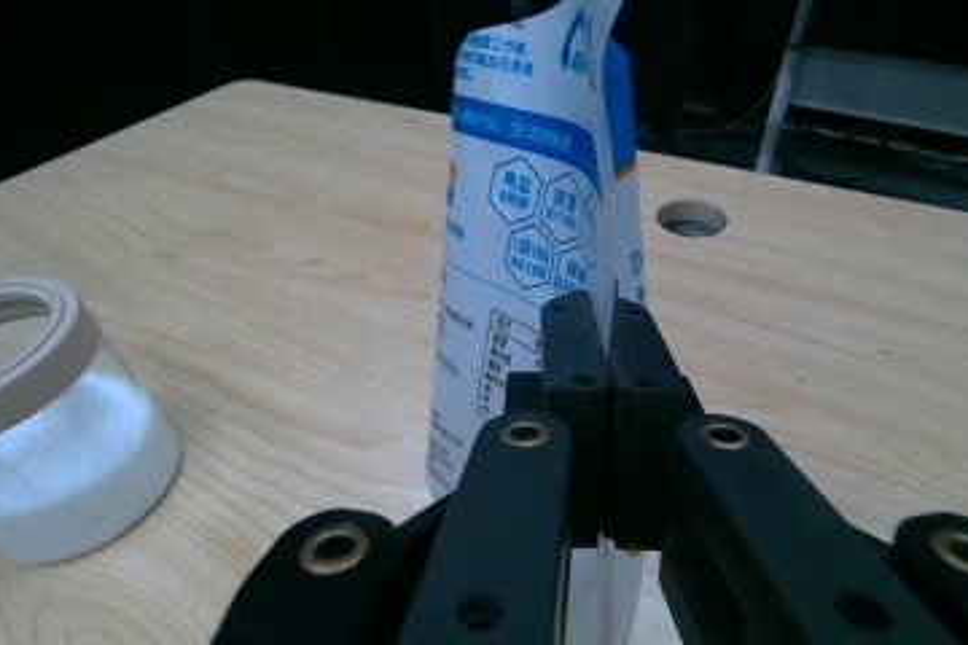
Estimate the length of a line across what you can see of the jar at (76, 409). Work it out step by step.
Physical size ≈ 10.7 cm
Endpoints: (76, 296), (76, 554)
Apparent size = 554 - 296 = 258 px
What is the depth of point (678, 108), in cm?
153.8
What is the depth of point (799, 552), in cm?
5.3
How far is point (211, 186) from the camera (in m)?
0.48
